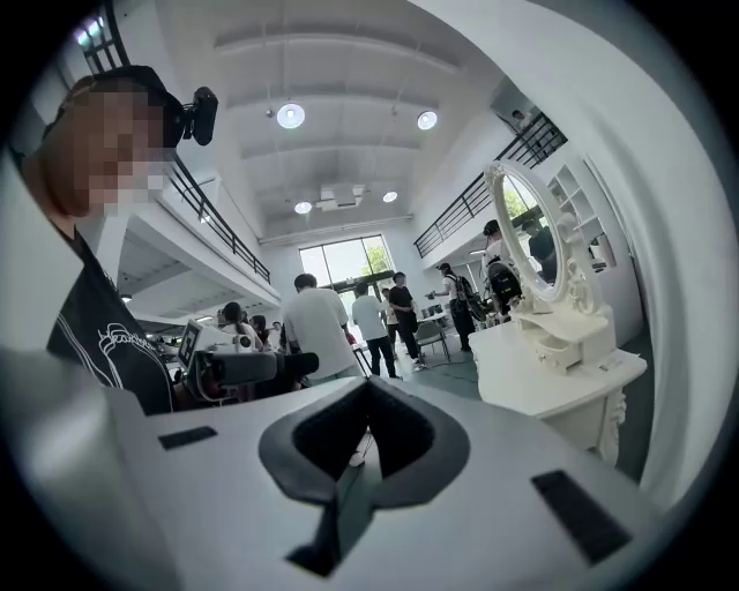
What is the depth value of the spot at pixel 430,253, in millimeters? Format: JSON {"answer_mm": 6183}
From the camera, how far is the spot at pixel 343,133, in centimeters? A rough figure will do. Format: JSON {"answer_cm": 351}
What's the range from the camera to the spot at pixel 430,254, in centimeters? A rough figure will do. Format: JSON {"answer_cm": 620}
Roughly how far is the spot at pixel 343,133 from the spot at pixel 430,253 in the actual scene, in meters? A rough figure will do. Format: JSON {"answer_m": 4.73}
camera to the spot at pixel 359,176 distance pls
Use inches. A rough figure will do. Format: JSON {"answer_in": 197}
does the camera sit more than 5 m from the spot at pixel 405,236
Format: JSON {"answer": true}
